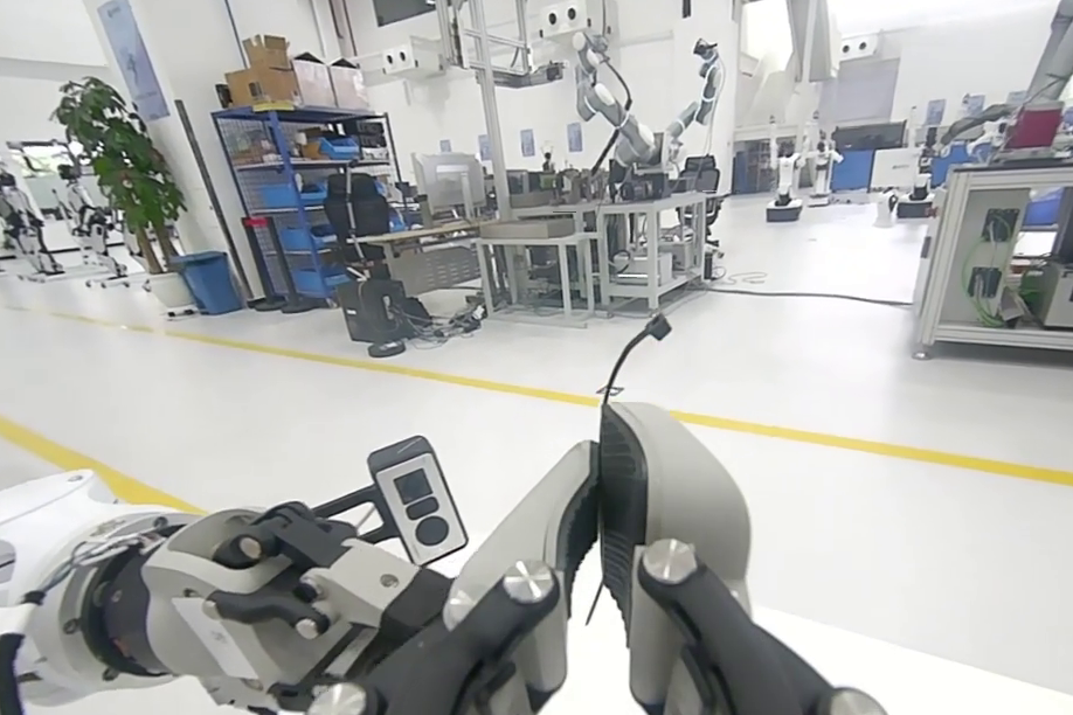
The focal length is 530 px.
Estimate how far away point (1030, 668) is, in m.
1.18
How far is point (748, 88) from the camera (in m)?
5.74
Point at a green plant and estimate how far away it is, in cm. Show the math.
Position in the image: (98, 118)
Opposite edges: (101, 185), (158, 149)
Apparent size = sqrt((158 - 101)^2 + (185 - 149)^2) = 67 px
Actual size: about 52.8 cm
Depth = focal length * actual size / apparent size = 530 * 52.8 / 67 = 417.7 cm
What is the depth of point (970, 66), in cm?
497.0
